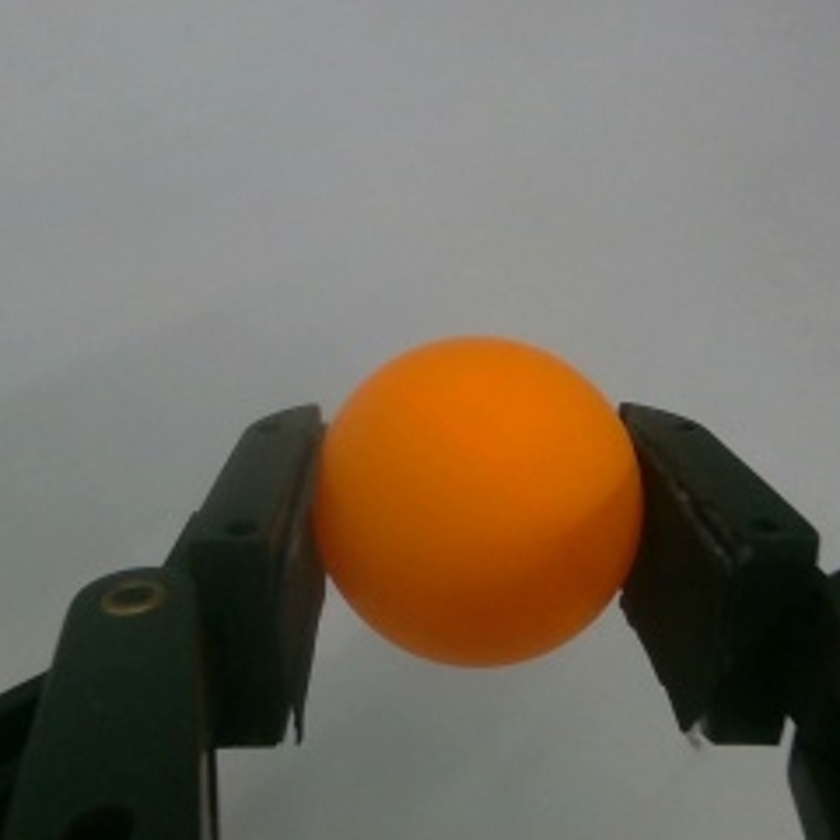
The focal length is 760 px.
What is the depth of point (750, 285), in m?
0.290
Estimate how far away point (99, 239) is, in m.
0.218
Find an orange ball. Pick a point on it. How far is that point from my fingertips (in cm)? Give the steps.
Where the fingertips would meet: at (460, 470), depth ≈ 11.4 cm
Orange ball: at (481, 481), depth ≈ 7.0 cm
Forward = object depth - fingertip depth = 7.0 - 11.4 = -4.4 cm
Right of the fingertips ≈ -0.2 cm
Down from the fingertips ≈ -0.2 cm
Distance = √(forward² + right² + down²) = √((-4.4)² + (-0.2)² + (-0.2)²) = 4.4 cm
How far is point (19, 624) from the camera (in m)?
0.168
